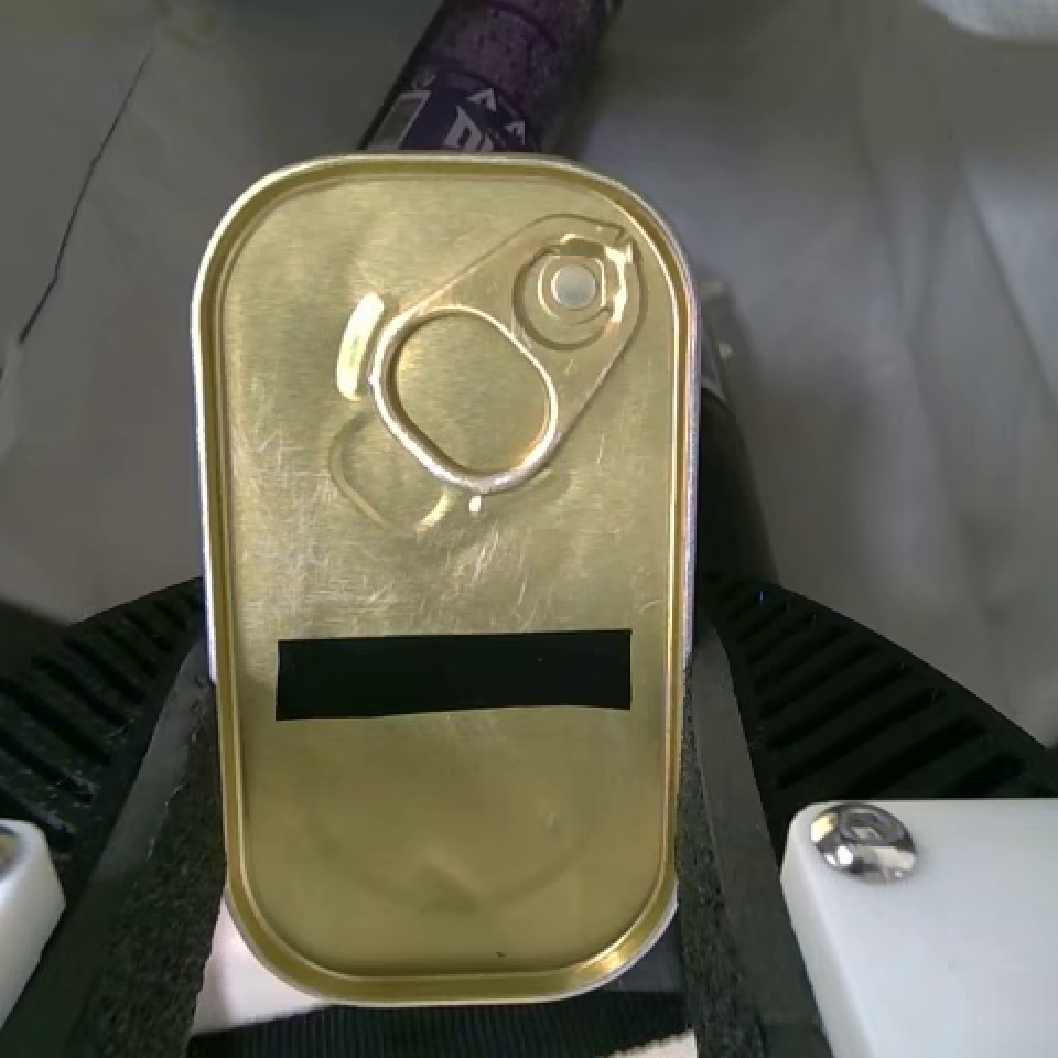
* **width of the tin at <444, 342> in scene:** 5 cm
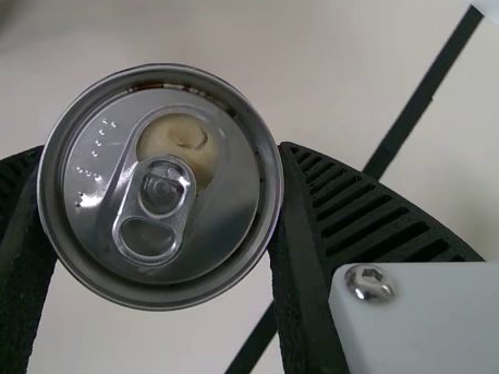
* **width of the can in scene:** 5 cm
